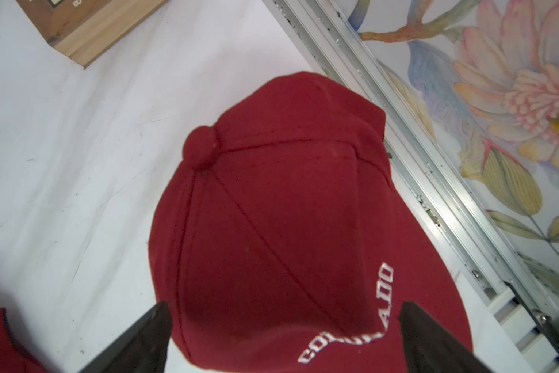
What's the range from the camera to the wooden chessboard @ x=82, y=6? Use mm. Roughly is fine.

I'd say 164 millimeters.

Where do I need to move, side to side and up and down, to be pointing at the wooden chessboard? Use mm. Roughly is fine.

The move is 138 millimeters to the left and 111 millimeters up.

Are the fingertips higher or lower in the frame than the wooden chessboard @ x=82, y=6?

The fingertips are lower in the frame.

